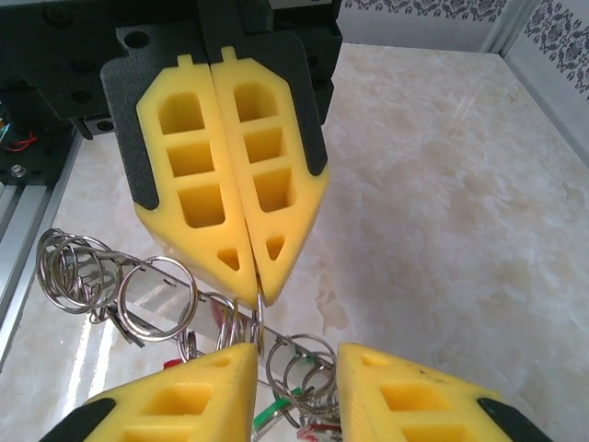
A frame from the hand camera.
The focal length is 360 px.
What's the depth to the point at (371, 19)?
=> 69.3 centimeters.
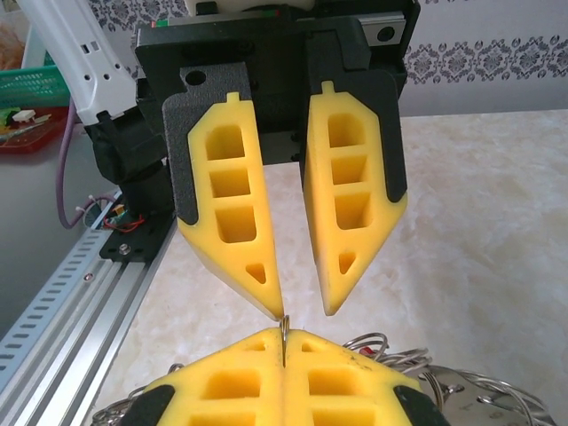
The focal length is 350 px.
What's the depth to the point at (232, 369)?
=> 7.0 centimeters.
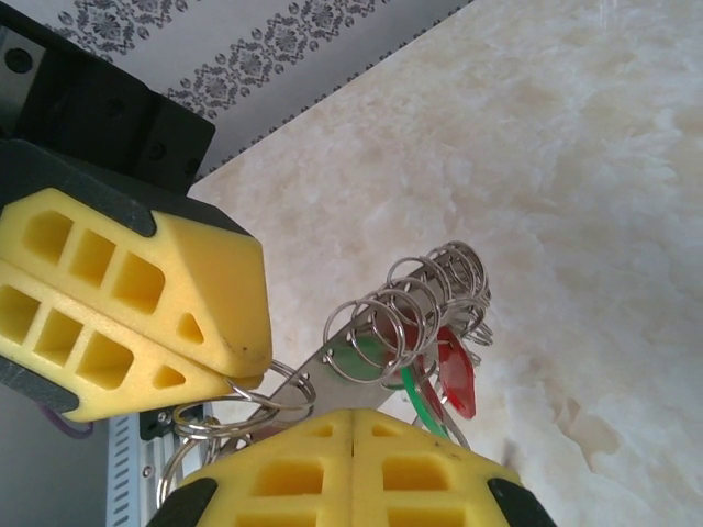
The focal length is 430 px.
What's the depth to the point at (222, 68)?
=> 59.5 centimeters.
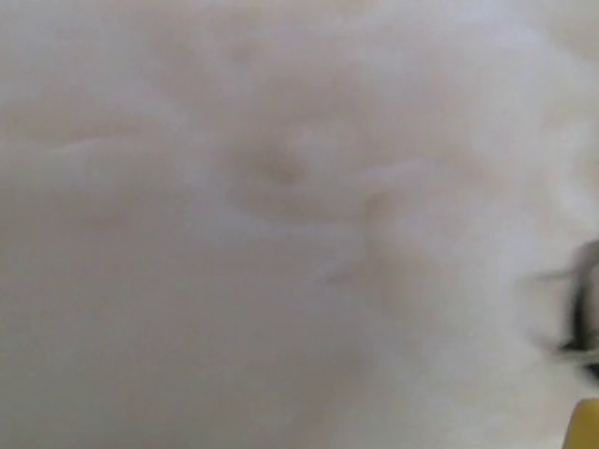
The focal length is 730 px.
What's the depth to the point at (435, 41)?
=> 13.9 centimeters.
